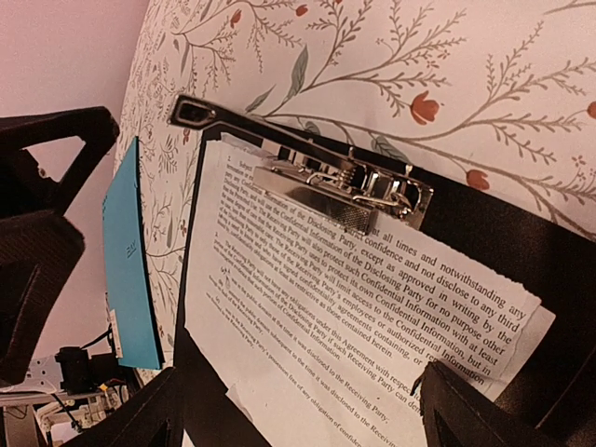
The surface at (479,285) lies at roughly 3 inches from the camera.
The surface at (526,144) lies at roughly 3 inches from the camera.
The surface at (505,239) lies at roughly 3 inches from the camera.
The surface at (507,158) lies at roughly 3 inches from the camera.
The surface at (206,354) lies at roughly 8 inches from the camera.
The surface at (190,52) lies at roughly 10 inches from the camera.
